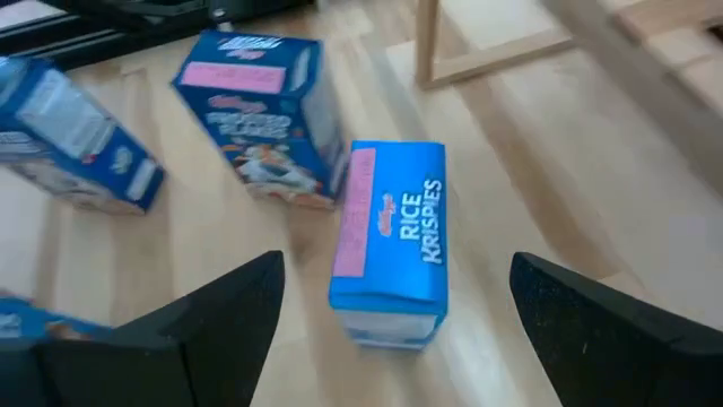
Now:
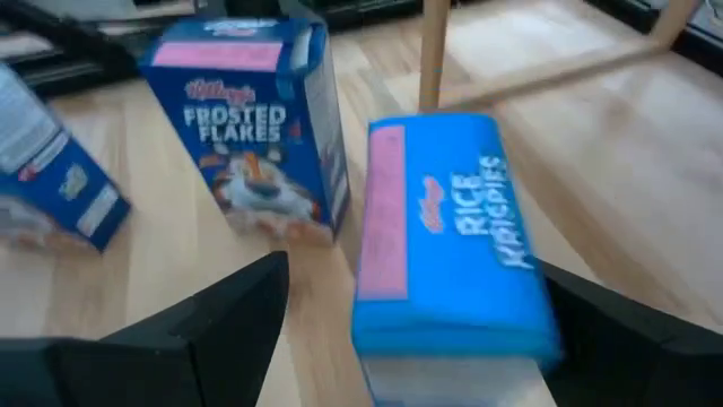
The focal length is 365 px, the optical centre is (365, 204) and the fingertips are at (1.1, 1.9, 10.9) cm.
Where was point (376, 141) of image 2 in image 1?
[354, 160]
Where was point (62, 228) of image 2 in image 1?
[116, 197]
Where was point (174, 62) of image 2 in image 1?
[198, 82]
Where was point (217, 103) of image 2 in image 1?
[235, 110]
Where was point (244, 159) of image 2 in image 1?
[258, 148]
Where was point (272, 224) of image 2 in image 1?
[283, 194]
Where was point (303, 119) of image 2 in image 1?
[303, 127]
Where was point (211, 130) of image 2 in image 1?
[231, 127]
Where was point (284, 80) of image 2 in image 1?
[287, 100]
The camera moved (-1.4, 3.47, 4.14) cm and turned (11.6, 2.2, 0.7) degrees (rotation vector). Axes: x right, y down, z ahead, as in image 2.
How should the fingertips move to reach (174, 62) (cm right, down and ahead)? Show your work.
Match in image 1: (198, 82)
Lens distortion: small
Corrected for the turn = (198, 82) rotated by (-11.6, -2.2, -0.7) degrees = (188, 161)
Parallax in y = 161 - 62 = 99 px
Pixels from centre = 161 - 204 = -43 px
Depth = (focal length · move down - pixels from centre · move ahead) / parallax = (365 · 3.47 - (-43) · 4.14) / 99 = (1266.55 - (-178.02)) / 99 = 1444.57 / 99 = 14.6 cm
Right of the camera = (x - centre x) · depth / focal length = (174 - 365) · 14.6 / 365 = -7.6 cm
Down from the camera = (y - centre y) · depth / focal length = (62 - 204) · 14.6 / 365 = -5.7 cm
From the fingertips = (right, down, depth) - fingertips = (-7.6, -5.7, 14.6) - (1.1, 1.9, 10.9) = (-8.7, -7.6, 3.7) cm
Between the fingers? no
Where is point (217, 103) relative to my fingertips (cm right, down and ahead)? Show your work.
Match in image 1: (235, 110)
Lens distortion: small
Corrected for the turn = (235, 110) rotated by (-11.6, -2.2, -0.7) degrees = (222, 187)
Parallax in y = 187 - 103 = 84 px
Pixels from centre = 187 - 204 = -17 px
Depth = (focal length · move down - pixels from centre · move ahead) / parallax = (365 · 3.47 - (-17) · 4.14) / 84 = (1266.55 - (-70.38)) / 84 = 1336.93 / 84 = 15.9 cm
Right of the camera = (x - centre x) · depth / focal length = (217 - 365) · 15.9 / 365 = -6.4 cm
Down from the camera = (y - centre y) · depth / focal length = (103 - 204) · 15.9 / 365 = -4.4 cm
From the fingertips = (right, down, depth) - fingertips = (-6.4, -4.4, 15.9) - (1.1, 1.9, 10.9) = (-7.5, -6.3, 5.0) cm
Between the fingers? no
